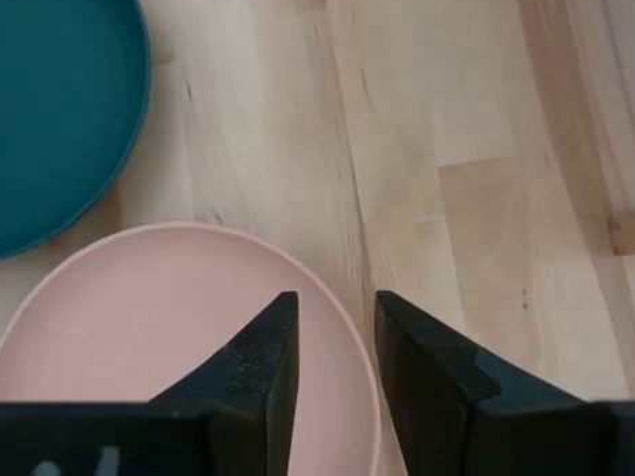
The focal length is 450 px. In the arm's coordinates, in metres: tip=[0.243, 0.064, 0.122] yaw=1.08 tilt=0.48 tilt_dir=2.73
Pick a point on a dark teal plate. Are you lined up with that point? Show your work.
Dark teal plate: pixel (7, 61)
Where the gripper would land: (330, 296)
Error right in the picture ≈ -0.185 m
Error up in the picture ≈ 0.131 m
Picture right, in the arm's axes = (cos(yaw), sin(yaw)) = (cos(1.08), sin(1.08)) = (0.471, 0.882)
Picture up, in the arm's axes = (-sin(yaw), cos(yaw)) = (-0.882, 0.471)
Move = error right * picture right + error up * picture up = -0.185 * (0.471, 0.882) + 0.131 * (-0.882, 0.471) = (-0.203, -0.101) m
Goal = tip + move = (0.243, 0.064) + (-0.203, -0.101) = (0.040, -0.037) m
Distance to move = sqrt((-0.203)^2 + (-0.101)^2) = 0.227 m
Lined up (within 0.02 m)? 0.227 >= 0.02, so no
